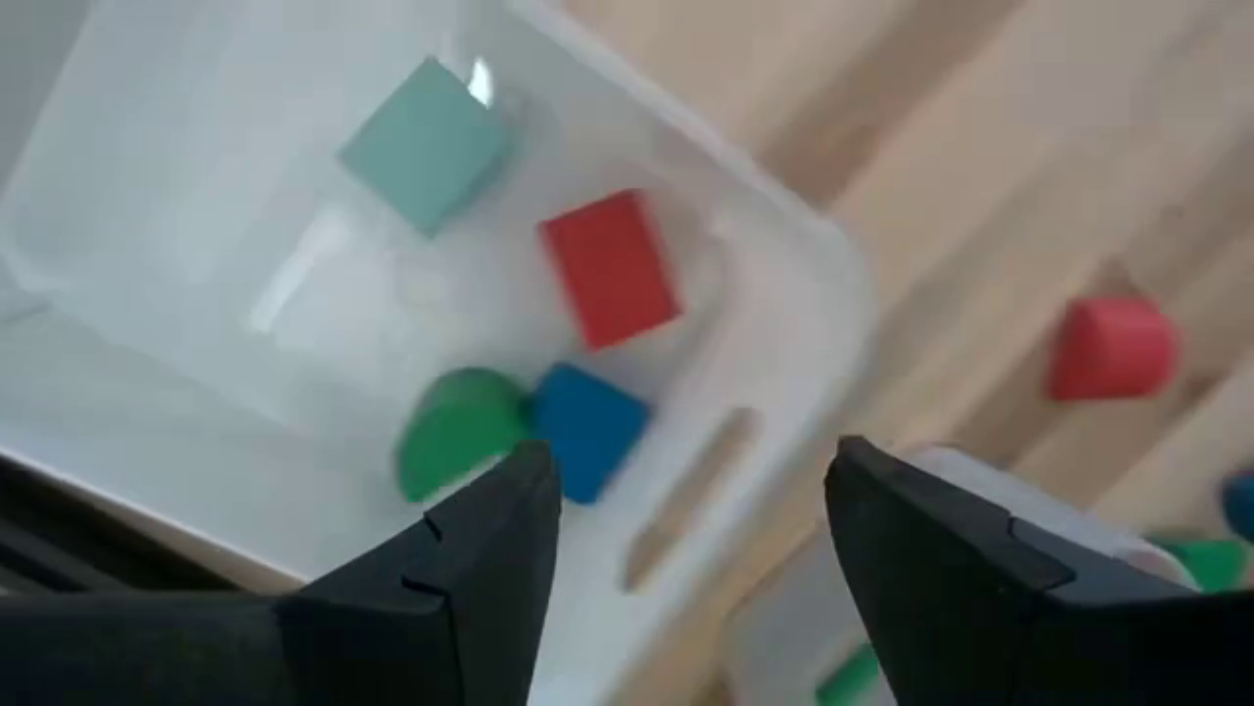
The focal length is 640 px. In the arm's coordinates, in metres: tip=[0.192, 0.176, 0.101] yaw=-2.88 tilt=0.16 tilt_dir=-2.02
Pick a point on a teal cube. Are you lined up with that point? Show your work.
Teal cube: at (426, 144)
Spot straight below the gripper: (631, 349)
Error right in the picture: about -0.060 m
Error up in the picture: about 0.063 m
Picture right, in the arm's axes = (cos(yaw), sin(yaw)) = (cos(-2.88), sin(-2.88)) = (-0.966, -0.259)
Picture up, in the arm's axes = (-sin(yaw), cos(yaw)) = (0.259, -0.966)
Move = error right * picture right + error up * picture up = -0.060 * (-0.966, -0.259) + 0.063 * (0.259, -0.966) = (0.074, -0.045) m
New position = tip + move = (0.192, 0.176) + (0.074, -0.045) = (0.266, 0.131) m
Length of the move = sqrt(0.074^2 + (-0.045)^2) = 0.087 m
Lined up (within 0.02 m)? 0.087 >= 0.02, so no
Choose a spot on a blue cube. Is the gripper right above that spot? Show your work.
Blue cube: at (584, 426)
Spot straight below the gripper: (631, 349)
Error right in the picture: about -0.016 m
Error up in the picture: about -0.018 m
Picture right, in the arm's axes = (cos(yaw), sin(yaw)) = (cos(-2.88), sin(-2.88)) = (-0.966, -0.259)
Picture up, in the arm's axes = (-sin(yaw), cos(yaw)) = (0.259, -0.966)
Move = error right * picture right + error up * picture up = -0.016 * (-0.966, -0.259) + (-0.018) * (0.259, -0.966) = (0.011, 0.022) m
New position = tip + move = (0.192, 0.176) + (0.011, 0.022) = (0.203, 0.198) m
Length of the move = sqrt(0.011^2 + 0.022^2) = 0.025 m
Lined up (within 0.02 m)? 0.025 >= 0.02, so no
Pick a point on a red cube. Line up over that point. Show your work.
Red cube: at (610, 265)
Spot straight below the gripper: (631, 349)
Error right in the picture: about -0.009 m
Error up in the picture: about 0.029 m
Picture right, in the arm's axes = (cos(yaw), sin(yaw)) = (cos(-2.88), sin(-2.88)) = (-0.966, -0.259)
Picture up, in the arm's axes = (-sin(yaw), cos(yaw)) = (0.259, -0.966)
Move = error right * picture right + error up * picture up = -0.009 * (-0.966, -0.259) + 0.029 * (0.259, -0.966) = (0.016, -0.026) m
New position = tip + move = (0.192, 0.176) + (0.016, -0.026) = (0.208, 0.150) m
Length of the move = sqrt(0.016^2 + (-0.026)^2) = 0.031 m
Lined up to begin with (within 0.02 m)? 0.031 >= 0.02, so no
